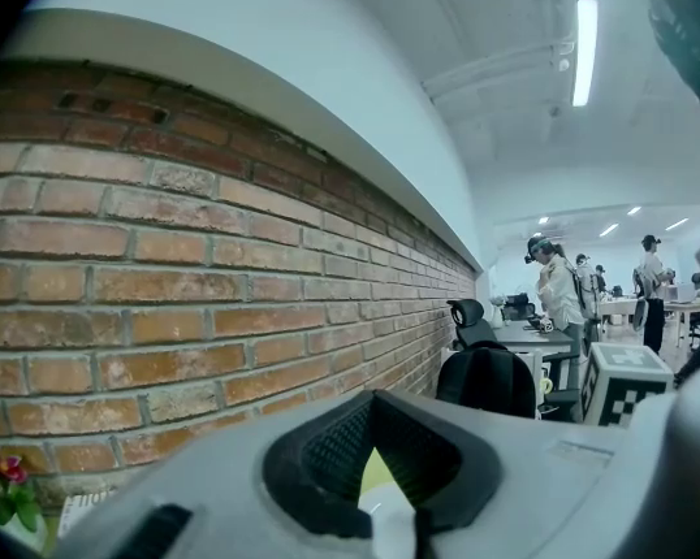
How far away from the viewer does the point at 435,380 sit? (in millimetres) 922 millimetres
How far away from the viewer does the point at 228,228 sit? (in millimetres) 316 millimetres
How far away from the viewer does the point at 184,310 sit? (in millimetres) 248 millimetres
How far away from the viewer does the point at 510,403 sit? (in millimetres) 362 millimetres
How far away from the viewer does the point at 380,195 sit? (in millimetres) 709 millimetres
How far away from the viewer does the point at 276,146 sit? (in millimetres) 399 millimetres
